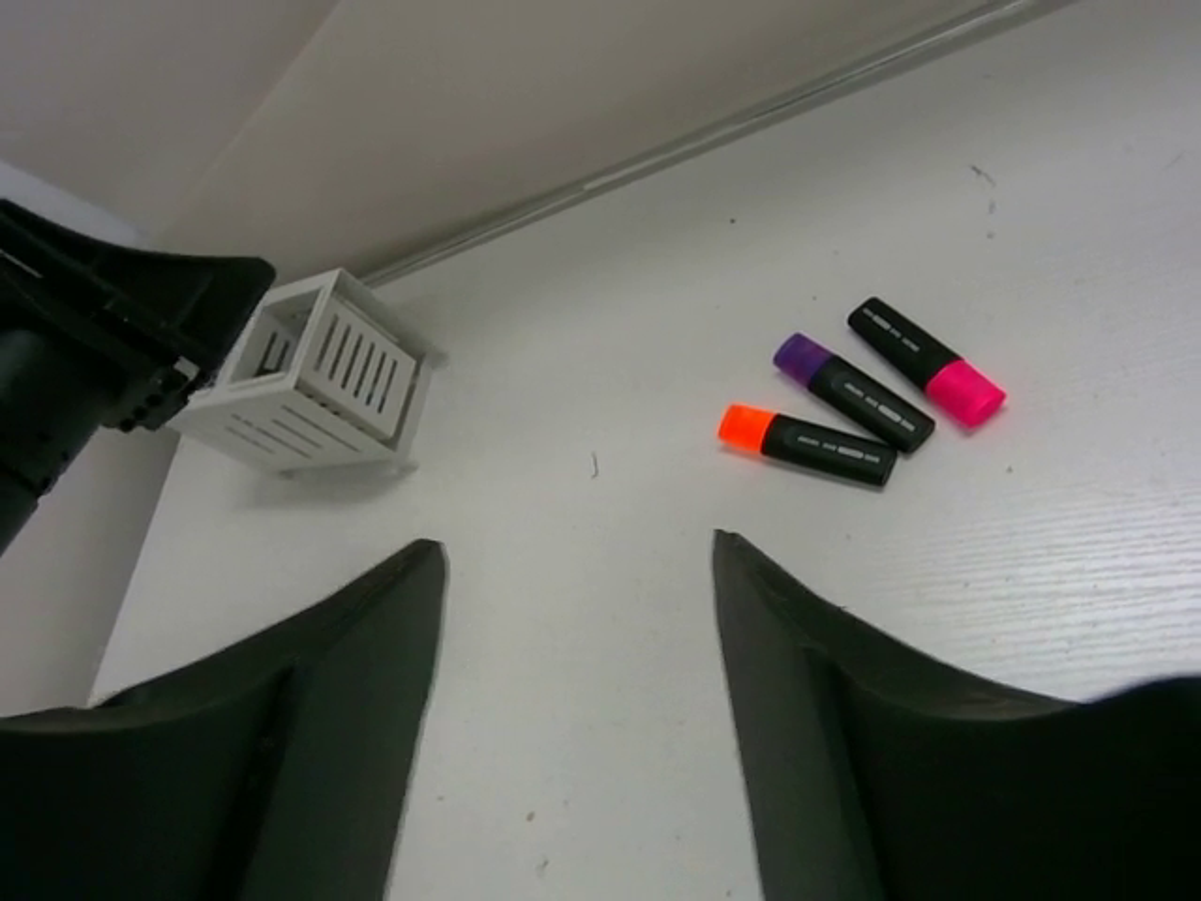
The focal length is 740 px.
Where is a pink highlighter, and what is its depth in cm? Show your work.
Location: (948, 380)
Opposite edges: (909, 380), (938, 344)
Apparent span = sqrt((938 - 909)^2 + (380 - 344)^2) = 46 px
Actual span ≈ 2.5 cm
Distance from the camera = focal length * actual span / apparent span = 740 * 2.5 / 46 = 40.2 cm
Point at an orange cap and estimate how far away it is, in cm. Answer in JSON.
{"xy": [744, 423], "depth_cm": 45.0}
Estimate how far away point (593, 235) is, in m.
0.626
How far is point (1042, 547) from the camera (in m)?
0.353
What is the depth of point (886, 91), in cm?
53.0
